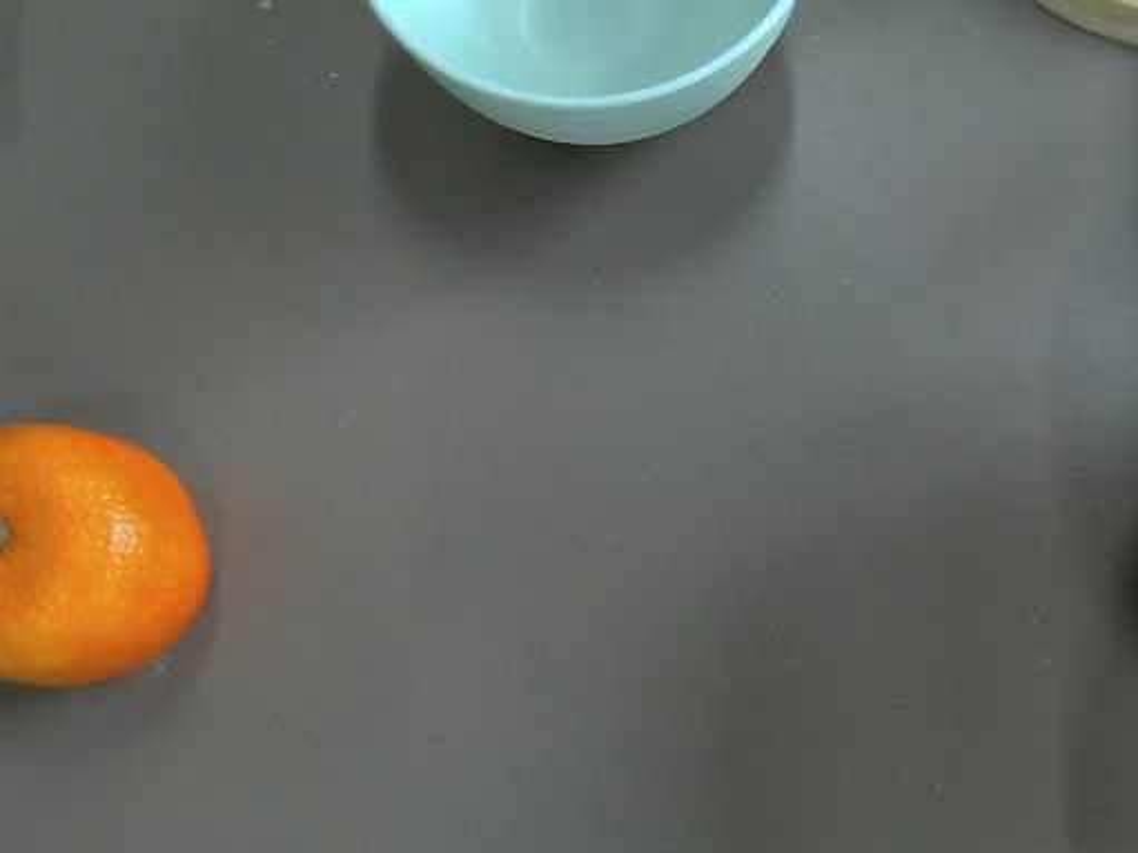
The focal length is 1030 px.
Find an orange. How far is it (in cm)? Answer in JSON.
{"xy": [94, 553], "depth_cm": 26.4}
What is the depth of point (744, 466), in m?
0.32
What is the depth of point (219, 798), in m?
0.30
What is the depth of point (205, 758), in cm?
30.6
